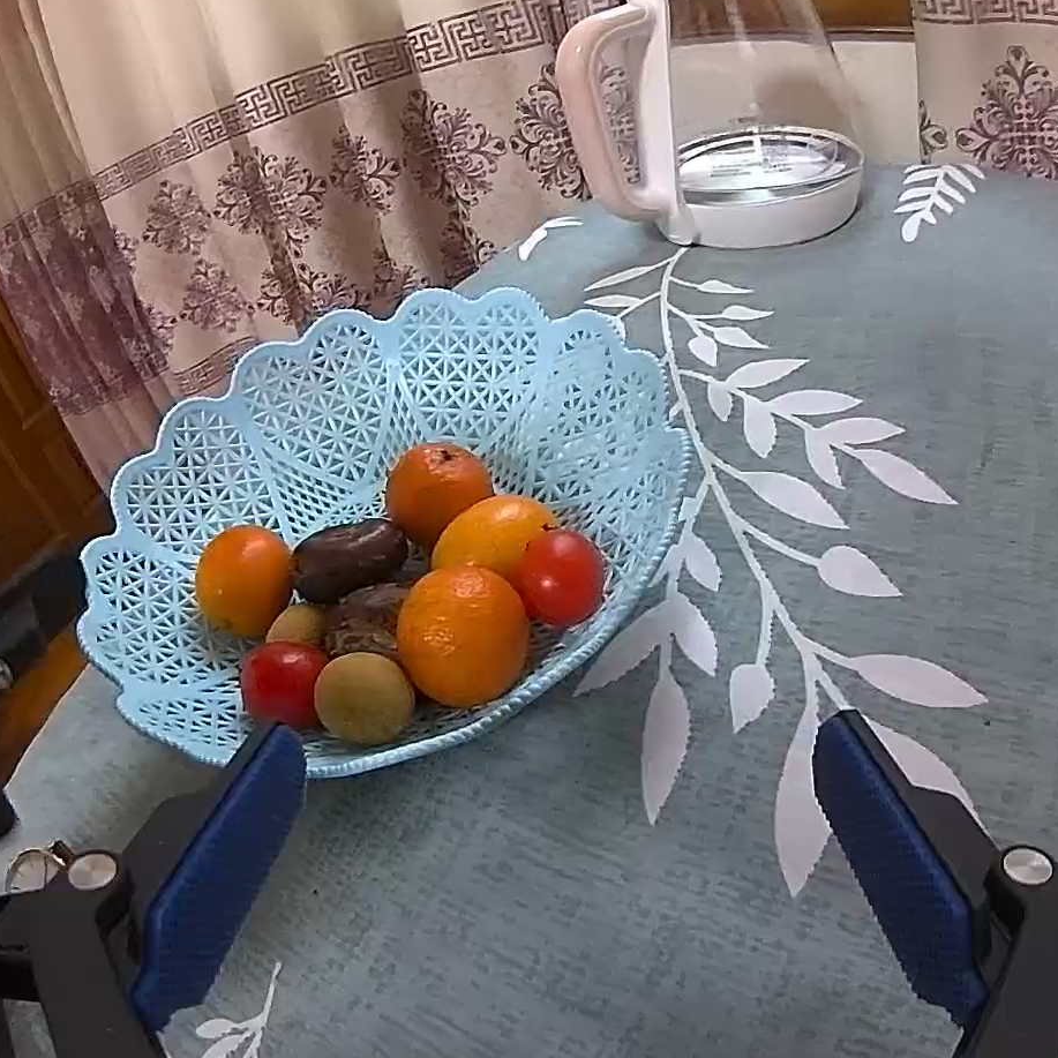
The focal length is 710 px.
- Suppose the kettle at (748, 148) gets bumped leftward in the photo. Does that move it toward the centre?
- yes
- Moving the center of a region of interest from the orange at (459, 617) over to the kettle, is the horizontal move to the right or left?
- right
- Measuring distance in pixels from the image's bottom edge, which of the orange at (459, 617) or the kettle is farther?
- the kettle
- Reading the photo row by row from the top, which of the kettle or the orange at (459, 617) would you reach first?
- the kettle
- Towing the kettle and the orange at (459, 617) away from the lens together, is the orange at (459, 617) the trailing one?
- yes
- Towing the orange at (459, 617) and the kettle away from the lens together, is the orange at (459, 617) the trailing one?
- yes
